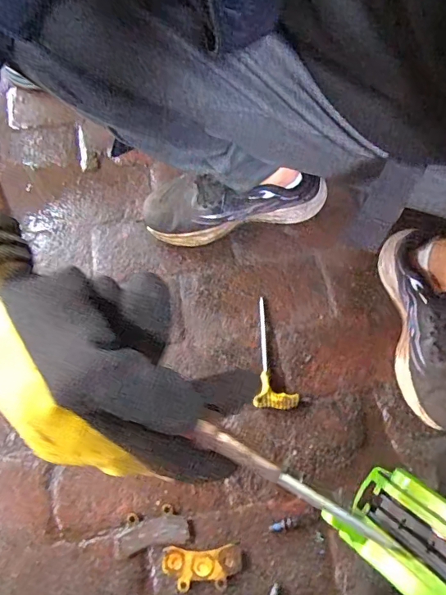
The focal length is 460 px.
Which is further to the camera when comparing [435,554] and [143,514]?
[143,514]

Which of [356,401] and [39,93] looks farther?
[39,93]

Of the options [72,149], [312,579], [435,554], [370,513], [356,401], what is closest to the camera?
[435,554]

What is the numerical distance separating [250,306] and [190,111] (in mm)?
300

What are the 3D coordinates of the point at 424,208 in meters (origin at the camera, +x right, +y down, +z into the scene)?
(0.201, -0.089, 0.461)

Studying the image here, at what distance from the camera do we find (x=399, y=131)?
357mm

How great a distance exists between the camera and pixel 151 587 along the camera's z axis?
49.8cm

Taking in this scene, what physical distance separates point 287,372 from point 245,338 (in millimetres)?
70

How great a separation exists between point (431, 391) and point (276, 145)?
0.334 meters

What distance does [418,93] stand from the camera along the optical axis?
30.1 cm

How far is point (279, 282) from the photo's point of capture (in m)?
0.639

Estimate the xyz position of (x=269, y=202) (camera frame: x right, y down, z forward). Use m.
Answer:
(0.060, -0.124, 0.598)

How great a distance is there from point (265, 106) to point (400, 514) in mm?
328

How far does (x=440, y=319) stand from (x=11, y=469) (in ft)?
1.741

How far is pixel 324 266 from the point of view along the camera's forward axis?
0.647 metres

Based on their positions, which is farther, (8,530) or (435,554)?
(8,530)

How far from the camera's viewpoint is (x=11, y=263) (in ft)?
0.768

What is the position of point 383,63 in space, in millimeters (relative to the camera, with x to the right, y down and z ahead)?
(100, -145, 286)

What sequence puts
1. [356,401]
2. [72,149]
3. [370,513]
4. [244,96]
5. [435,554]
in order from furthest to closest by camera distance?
1. [72,149]
2. [356,401]
3. [244,96]
4. [370,513]
5. [435,554]

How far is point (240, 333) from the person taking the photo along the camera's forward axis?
0.612 m

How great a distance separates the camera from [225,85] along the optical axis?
1.216ft

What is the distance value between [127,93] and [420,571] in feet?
1.278

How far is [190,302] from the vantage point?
0.630 meters
